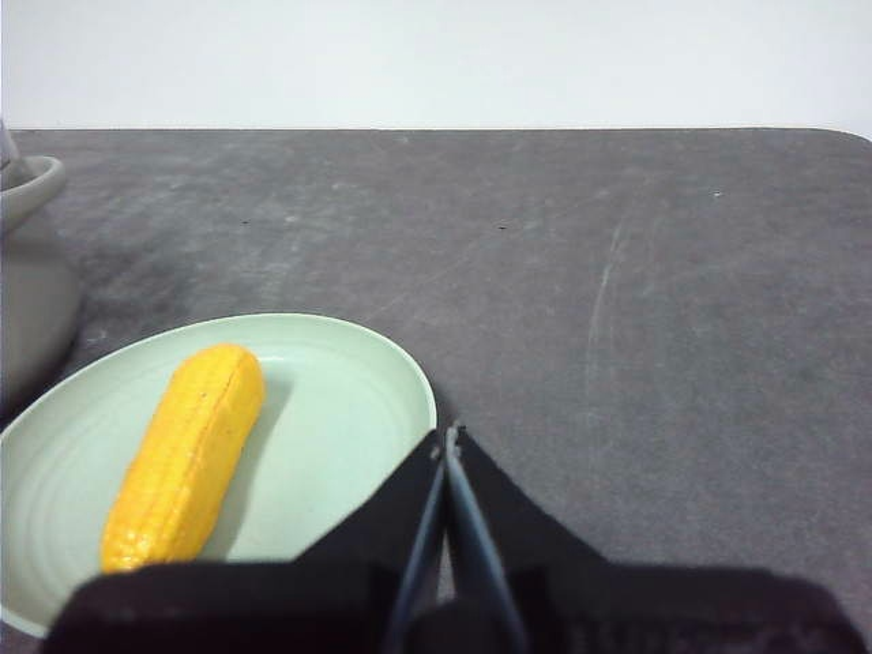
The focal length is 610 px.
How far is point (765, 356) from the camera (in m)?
0.350
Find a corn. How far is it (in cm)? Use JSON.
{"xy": [161, 518], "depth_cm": 22.8}
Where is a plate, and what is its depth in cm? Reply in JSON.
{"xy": [349, 405], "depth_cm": 32.1}
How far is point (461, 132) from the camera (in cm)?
75.3
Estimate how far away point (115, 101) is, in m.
0.804
